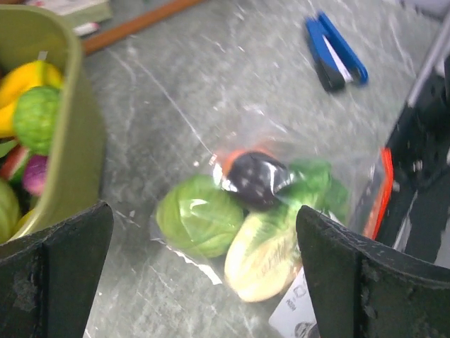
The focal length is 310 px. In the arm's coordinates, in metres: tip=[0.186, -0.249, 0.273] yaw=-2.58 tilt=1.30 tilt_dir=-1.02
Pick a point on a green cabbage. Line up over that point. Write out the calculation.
Green cabbage: at (198, 212)
Spot straight below the gripper: (203, 269)
Offset right in the picture ≈ -0.007 m
Offset up in the picture ≈ 0.048 m
Picture right, in the arm's axes = (cos(yaw), sin(yaw)) = (cos(-2.58), sin(-2.58)) = (-0.846, -0.533)
Picture up, in the arm's axes = (-sin(yaw), cos(yaw)) = (0.533, -0.846)
Move = offset right · picture right + offset up · picture up = -0.007 · (-0.846, -0.533) + 0.048 · (0.533, -0.846) = (0.032, -0.037) m
Goal = tip + move = (0.186, -0.249) + (0.032, -0.037) = (0.218, -0.286) m
Length of the move = √(0.032² + (-0.037)²) = 0.049 m
Lined up before moving (within 0.02 m)? 0.049 ≥ 0.02, so no
